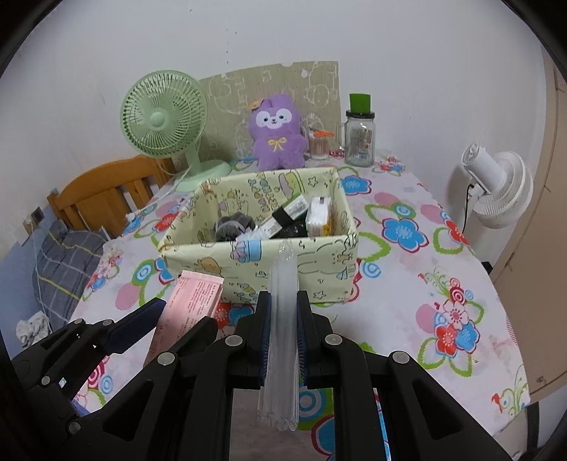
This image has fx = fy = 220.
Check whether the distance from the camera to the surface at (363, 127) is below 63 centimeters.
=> Yes.
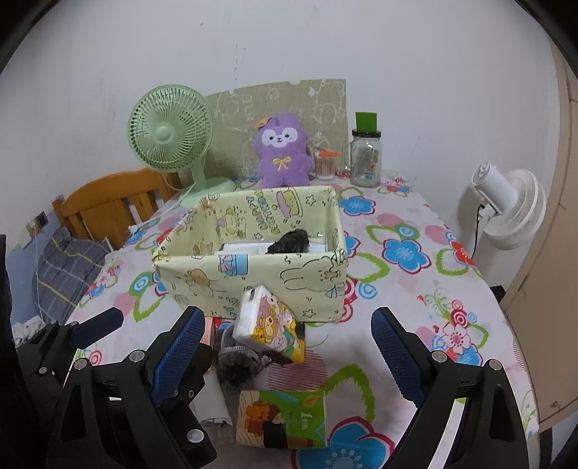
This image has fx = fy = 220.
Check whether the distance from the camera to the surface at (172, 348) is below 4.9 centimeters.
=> No.
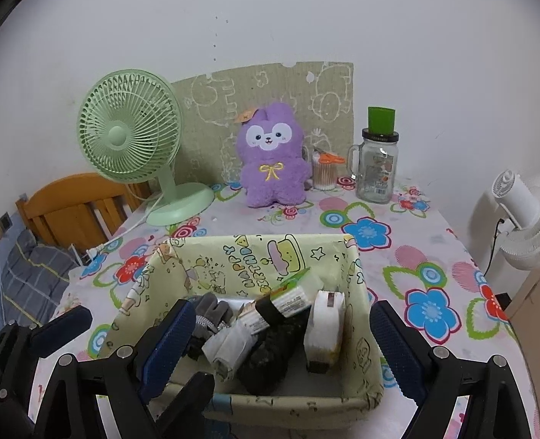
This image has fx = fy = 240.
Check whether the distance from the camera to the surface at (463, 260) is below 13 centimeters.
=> No.
